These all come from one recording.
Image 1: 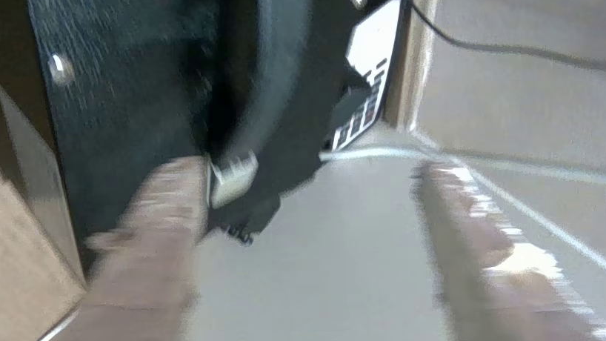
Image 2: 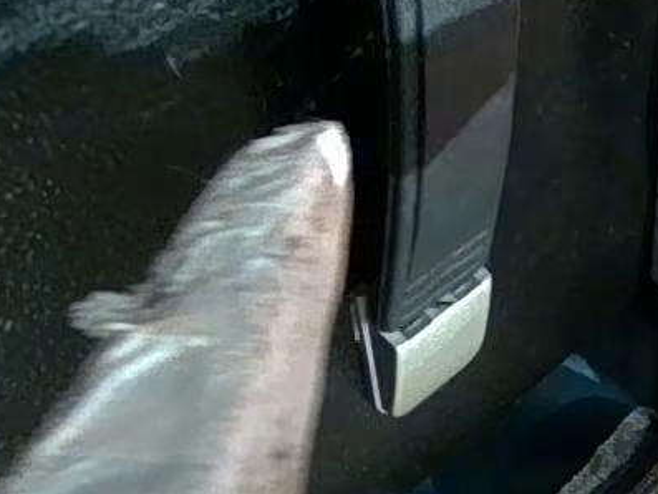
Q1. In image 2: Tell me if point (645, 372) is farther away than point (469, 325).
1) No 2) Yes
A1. 2

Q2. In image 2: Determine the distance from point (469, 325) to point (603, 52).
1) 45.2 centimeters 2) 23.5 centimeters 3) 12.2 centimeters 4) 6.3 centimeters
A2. 4

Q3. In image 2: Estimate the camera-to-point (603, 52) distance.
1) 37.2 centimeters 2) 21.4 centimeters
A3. 2

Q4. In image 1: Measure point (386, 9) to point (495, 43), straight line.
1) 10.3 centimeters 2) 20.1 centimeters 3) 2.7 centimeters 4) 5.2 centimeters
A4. 1

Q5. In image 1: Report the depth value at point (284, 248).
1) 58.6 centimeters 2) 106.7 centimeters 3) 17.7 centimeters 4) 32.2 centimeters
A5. 1

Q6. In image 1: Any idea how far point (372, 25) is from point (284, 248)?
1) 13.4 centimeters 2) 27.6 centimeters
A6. 2

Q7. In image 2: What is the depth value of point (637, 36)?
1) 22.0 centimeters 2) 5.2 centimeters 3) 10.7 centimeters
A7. 1

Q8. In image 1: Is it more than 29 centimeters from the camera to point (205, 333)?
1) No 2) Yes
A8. 2

